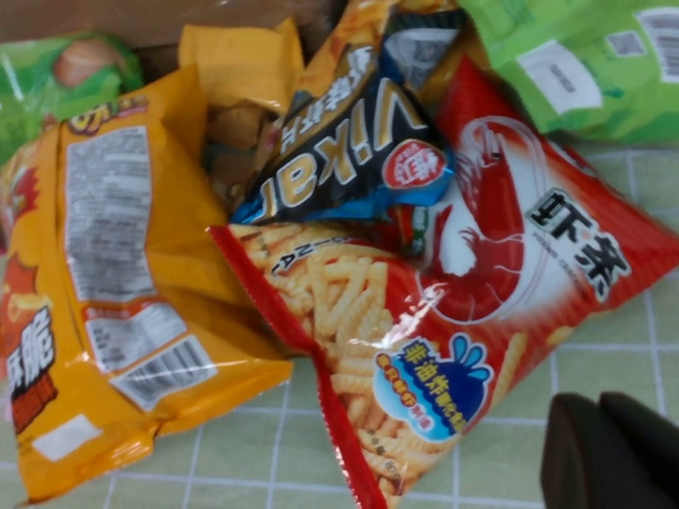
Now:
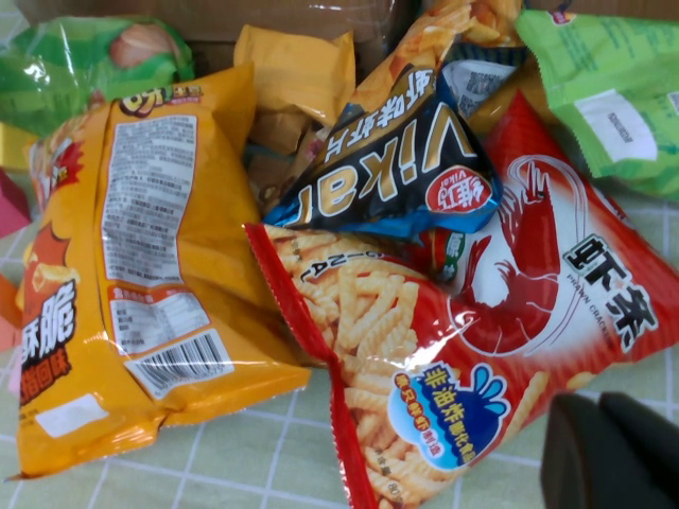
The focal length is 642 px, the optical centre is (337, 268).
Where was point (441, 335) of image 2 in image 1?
[415, 311]
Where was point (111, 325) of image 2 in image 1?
[90, 345]
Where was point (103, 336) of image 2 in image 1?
[83, 357]
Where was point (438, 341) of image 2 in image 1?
[413, 317]
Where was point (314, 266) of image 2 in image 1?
[283, 259]
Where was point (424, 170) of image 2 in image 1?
[378, 148]
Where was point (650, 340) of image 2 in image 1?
[626, 286]
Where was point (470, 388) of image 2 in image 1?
[451, 359]
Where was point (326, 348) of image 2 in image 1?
[307, 338]
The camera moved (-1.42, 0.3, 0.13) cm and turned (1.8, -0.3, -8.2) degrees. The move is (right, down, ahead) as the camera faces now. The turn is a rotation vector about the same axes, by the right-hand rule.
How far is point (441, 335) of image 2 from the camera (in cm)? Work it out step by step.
Same point in image 1: (415, 311)
Lens distortion: small
Corrected for the turn = (415, 311) rotated by (-1.8, 0.3, 8.2) degrees = (410, 342)
Parallax in x = 410 − 441 = -31 px
Pixels from centre = 410 − 337 = 73 px
Depth = (focal length × move right − pixels from centre × move ahead) / parallax = (642 × (-1.42) − 73 × 0.13) / (-31) = (-911.64 − 9.49) / (-31) = -921.13 / (-31) = 29.7 cm
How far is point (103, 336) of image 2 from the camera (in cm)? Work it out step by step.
Same point in image 1: (83, 357)
Lens distortion: small
Corrected for the turn = (83, 357) rotated by (-1.8, 0.3, 8.2) degrees = (74, 340)
Parallax in x = 74 − 103 = -29 px
Pixels from centre = 74 − 337 = -263 px
Depth = (focal length × move right − pixels from centre × move ahead) / parallax = (642 × (-1.42) − (-263) × 0.13) / (-29) = (-911.64 − (-34.19)) / (-29) = -877.45 / (-29) = 30.3 cm
